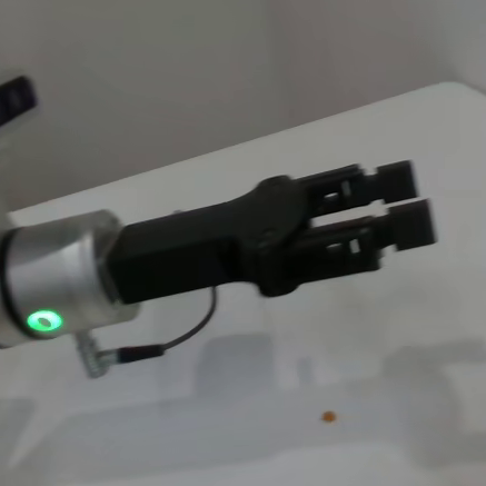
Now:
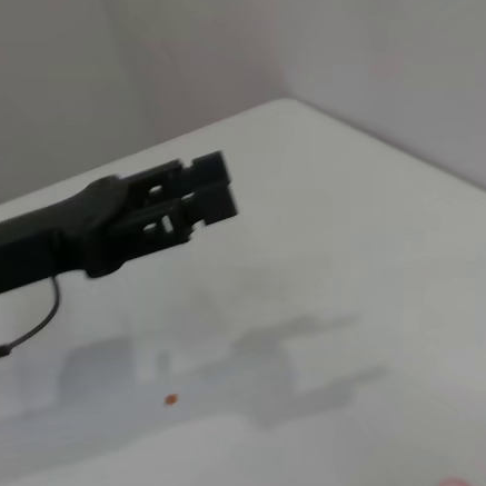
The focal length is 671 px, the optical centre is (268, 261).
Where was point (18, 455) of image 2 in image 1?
[156, 452]
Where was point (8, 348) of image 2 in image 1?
[162, 349]
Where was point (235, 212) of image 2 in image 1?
[433, 241]
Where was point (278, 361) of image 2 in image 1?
[440, 392]
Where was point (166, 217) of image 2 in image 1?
[355, 240]
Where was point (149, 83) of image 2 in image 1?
[291, 49]
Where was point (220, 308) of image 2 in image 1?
[372, 318]
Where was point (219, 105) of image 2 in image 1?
[367, 79]
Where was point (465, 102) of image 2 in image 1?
out of view
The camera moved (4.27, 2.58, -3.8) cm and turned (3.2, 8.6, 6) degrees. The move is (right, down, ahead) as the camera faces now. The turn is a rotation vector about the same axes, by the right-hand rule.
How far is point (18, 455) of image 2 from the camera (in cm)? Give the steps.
Same point in image 1: (156, 452)
Lens distortion: small
With the camera's turn undone = (156, 452) rotated by (-3.2, -8.6, -6) degrees = (70, 518)
Shift in y = 518 - 455 = 63 px
Pixels from centre = 518 - 261 = 257 px
Depth = (focal length · move down - pixels from centre · move ahead) / shift = (671 · 2.58 - 257 · (-3.8)) / 63 = (1731.18 - (-976.6)) / 63 = 2707.78 / 63 = 43.0 cm
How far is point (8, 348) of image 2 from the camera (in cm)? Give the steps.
Same point in image 1: (162, 349)
Lens distortion: small
With the camera's turn undone = (162, 349) rotated by (-3.2, -8.6, -6) degrees = (66, 408)
Shift in y = 408 - 348 = 60 px
Pixels from centre = 408 - 261 = 147 px
Depth = (focal length · move down - pixels from centre · move ahead) / shift = (671 · 2.58 - 147 · (-3.8)) / 60 = (1731.18 - (-558.6)) / 60 = 2289.78 / 60 = 38.2 cm
